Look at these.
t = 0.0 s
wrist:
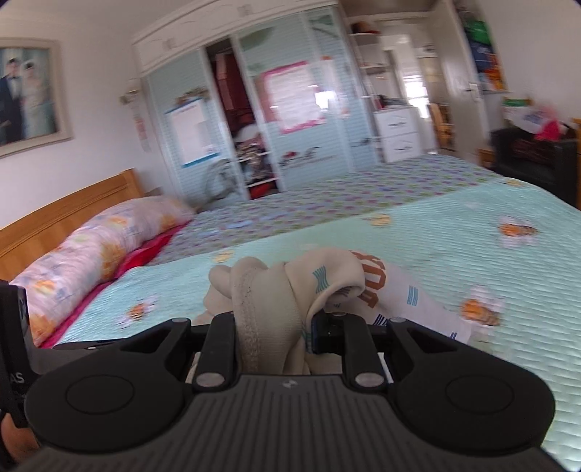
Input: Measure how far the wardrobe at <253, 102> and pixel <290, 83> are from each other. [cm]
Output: 37 cm
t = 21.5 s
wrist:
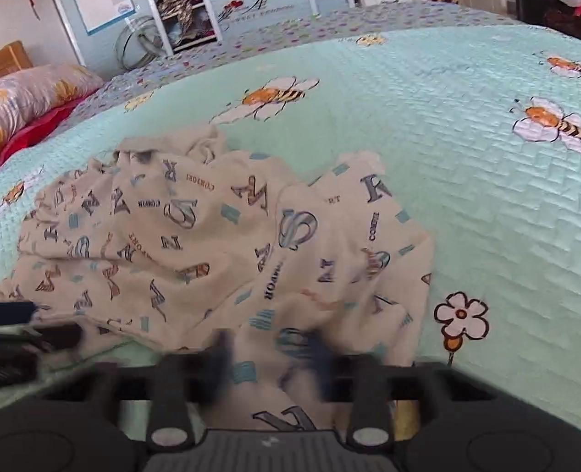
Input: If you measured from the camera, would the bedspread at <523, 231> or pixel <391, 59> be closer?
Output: the bedspread at <523, 231>
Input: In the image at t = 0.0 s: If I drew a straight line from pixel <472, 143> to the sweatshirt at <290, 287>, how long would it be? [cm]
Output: 304 cm
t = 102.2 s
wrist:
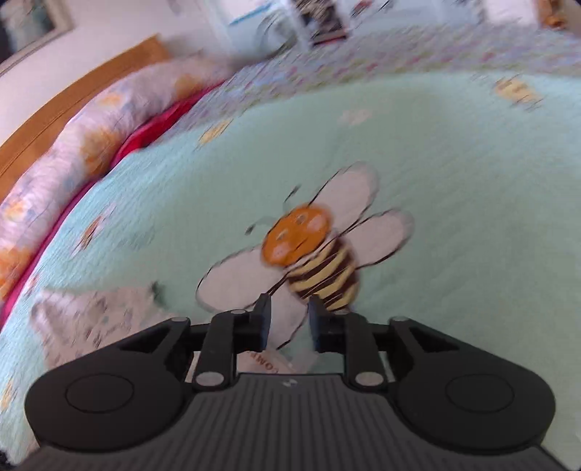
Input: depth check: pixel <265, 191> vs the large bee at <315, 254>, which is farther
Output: pixel <265, 191>
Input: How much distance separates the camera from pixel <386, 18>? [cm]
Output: 132 cm
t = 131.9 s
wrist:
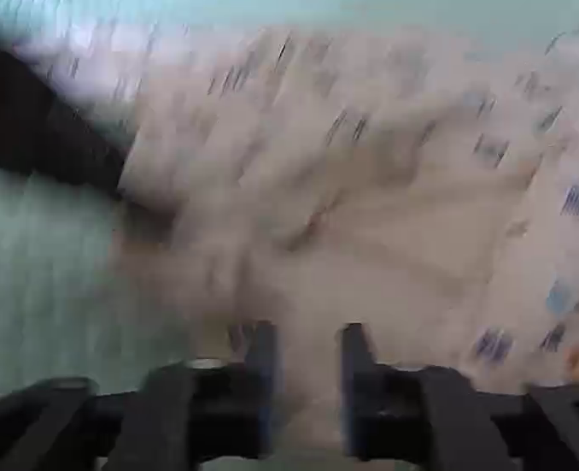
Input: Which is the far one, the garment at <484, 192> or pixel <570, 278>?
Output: the garment at <484, 192>
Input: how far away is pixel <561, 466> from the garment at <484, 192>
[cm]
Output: 27 cm
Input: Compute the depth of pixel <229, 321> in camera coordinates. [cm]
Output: 27 cm
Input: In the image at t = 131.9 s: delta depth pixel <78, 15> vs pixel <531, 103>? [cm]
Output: 19 cm
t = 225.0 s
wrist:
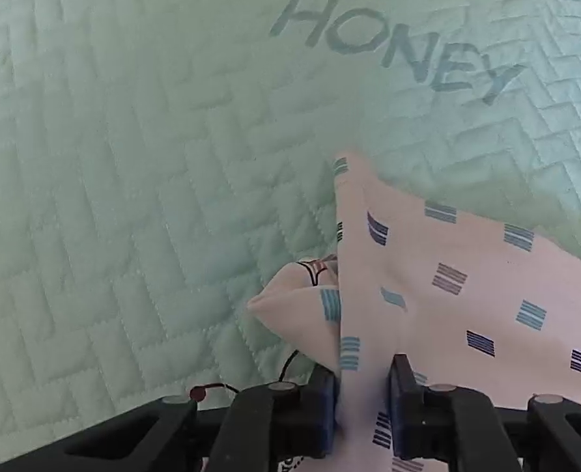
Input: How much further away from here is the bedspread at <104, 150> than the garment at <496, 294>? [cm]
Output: 4 cm
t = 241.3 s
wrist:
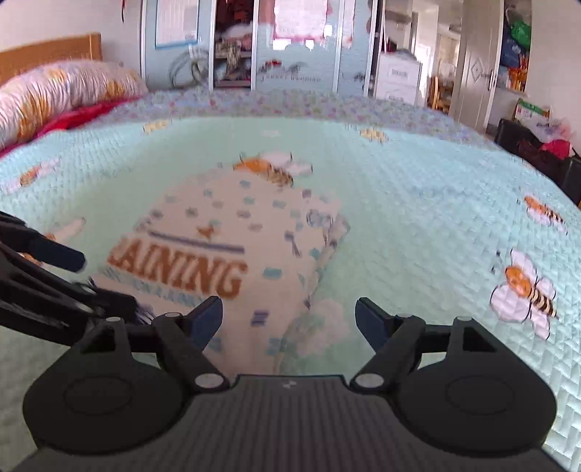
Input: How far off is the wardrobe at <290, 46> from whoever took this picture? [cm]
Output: 180 cm
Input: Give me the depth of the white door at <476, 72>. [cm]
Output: 184 cm
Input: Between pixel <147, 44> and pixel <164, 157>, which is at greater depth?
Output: pixel <147, 44>
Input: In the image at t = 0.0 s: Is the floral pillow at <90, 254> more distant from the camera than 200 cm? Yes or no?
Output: no
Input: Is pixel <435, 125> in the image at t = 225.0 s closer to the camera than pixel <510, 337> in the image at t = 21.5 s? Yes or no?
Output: no
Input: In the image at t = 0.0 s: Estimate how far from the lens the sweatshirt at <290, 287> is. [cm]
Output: 11 cm
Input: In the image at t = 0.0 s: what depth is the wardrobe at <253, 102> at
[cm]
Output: 222 cm
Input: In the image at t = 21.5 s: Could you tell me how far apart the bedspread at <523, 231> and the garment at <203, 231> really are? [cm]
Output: 20 cm
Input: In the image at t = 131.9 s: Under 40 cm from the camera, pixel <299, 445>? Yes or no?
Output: yes
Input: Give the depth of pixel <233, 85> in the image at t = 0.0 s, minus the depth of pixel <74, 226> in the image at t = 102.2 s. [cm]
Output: 157 cm
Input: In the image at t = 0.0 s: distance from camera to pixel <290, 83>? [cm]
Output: 213 cm
